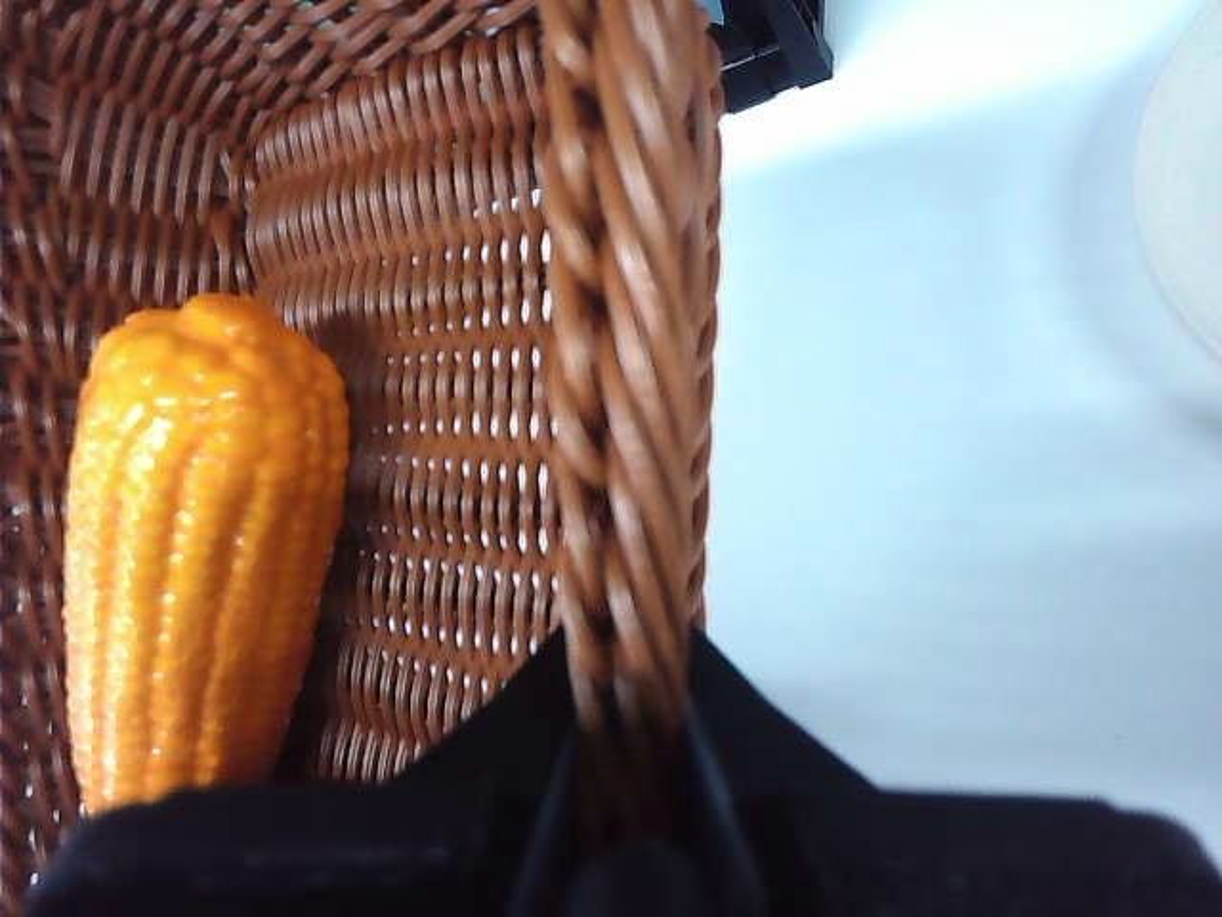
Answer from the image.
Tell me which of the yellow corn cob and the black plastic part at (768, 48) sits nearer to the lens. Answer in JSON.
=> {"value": "yellow corn cob"}
